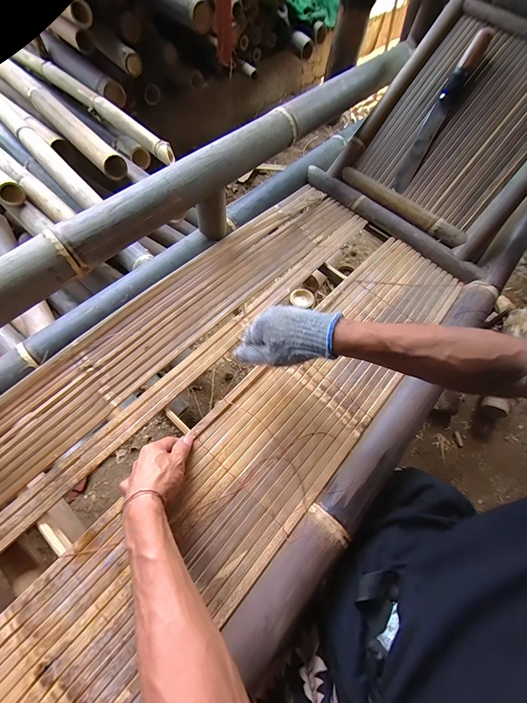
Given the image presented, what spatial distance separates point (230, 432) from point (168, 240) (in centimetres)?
64.9

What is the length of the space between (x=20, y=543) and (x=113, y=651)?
20.4 cm

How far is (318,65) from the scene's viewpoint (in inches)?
53.68

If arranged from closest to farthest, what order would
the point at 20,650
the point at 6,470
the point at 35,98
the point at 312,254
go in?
the point at 20,650, the point at 6,470, the point at 312,254, the point at 35,98

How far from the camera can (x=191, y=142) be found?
1.080 m

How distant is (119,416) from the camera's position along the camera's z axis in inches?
17.76

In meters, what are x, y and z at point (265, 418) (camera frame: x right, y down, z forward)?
(0.003, 0.109, 0.475)

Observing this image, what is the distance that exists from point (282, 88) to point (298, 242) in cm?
113.5

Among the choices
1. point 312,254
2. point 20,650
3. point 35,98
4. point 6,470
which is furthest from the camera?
point 35,98

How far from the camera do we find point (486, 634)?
221 mm

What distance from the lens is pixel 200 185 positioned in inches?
19.50

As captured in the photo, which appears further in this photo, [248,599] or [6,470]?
[6,470]

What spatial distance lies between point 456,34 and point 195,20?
62.7 centimetres

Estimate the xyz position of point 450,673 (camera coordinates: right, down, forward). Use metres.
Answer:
(0.151, 0.259, 0.235)

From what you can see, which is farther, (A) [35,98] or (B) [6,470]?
(A) [35,98]

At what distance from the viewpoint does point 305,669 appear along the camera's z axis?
397 millimetres

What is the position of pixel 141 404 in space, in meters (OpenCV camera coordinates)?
(-0.193, 0.084, 0.462)

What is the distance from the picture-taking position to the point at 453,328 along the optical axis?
0.349m

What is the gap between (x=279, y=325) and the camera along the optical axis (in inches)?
14.08

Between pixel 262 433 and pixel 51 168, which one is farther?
pixel 51 168

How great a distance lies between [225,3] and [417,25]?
46.5 centimetres

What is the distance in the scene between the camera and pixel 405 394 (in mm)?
491

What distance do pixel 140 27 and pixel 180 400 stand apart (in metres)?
1.114
